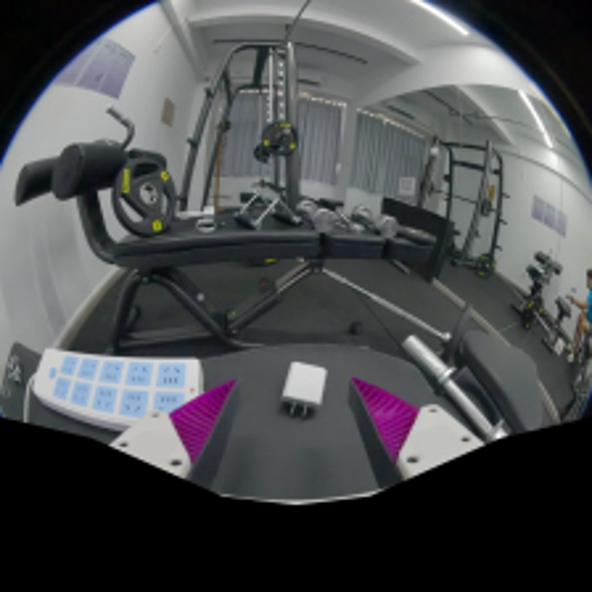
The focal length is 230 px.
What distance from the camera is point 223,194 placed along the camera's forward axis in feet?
12.703

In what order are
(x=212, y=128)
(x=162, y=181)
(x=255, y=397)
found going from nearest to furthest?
(x=255, y=397) < (x=162, y=181) < (x=212, y=128)

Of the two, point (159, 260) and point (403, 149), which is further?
point (403, 149)

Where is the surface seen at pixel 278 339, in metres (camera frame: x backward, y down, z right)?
(-1.029, 0.200, -0.079)

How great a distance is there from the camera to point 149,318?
1166 millimetres

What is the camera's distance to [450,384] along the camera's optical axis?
33.7 centimetres

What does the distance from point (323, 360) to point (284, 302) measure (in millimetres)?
1171

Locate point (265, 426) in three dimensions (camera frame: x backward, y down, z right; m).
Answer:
(-0.221, 0.143, -0.033)

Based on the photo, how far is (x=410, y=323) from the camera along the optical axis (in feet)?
4.589

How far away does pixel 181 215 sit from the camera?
0.670 meters

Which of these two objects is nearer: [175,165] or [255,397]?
[255,397]

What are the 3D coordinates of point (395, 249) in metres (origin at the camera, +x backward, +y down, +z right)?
(-0.748, -0.159, 0.345)

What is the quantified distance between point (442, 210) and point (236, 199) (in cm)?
452.2

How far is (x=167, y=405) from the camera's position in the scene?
192mm

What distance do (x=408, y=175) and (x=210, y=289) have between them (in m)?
4.989

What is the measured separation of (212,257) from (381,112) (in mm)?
4991

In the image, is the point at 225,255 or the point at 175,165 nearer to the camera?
the point at 225,255

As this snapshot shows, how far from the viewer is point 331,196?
431.6 cm

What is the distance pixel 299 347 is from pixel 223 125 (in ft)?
11.122

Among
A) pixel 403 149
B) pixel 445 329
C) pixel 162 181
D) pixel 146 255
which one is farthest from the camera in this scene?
pixel 403 149

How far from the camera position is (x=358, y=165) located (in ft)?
13.224

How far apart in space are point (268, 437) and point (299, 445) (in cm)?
3.5

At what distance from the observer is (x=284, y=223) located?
0.727 meters
